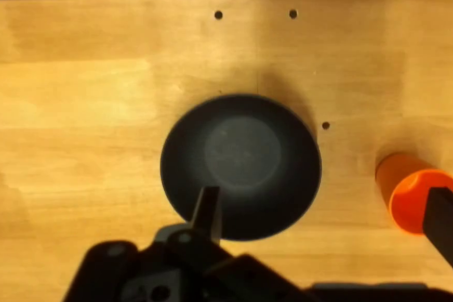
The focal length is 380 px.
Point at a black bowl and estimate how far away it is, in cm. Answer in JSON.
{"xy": [240, 153], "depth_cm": 46.7}
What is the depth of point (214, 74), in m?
0.44
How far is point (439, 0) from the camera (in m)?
0.41
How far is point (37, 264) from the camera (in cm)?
54.0
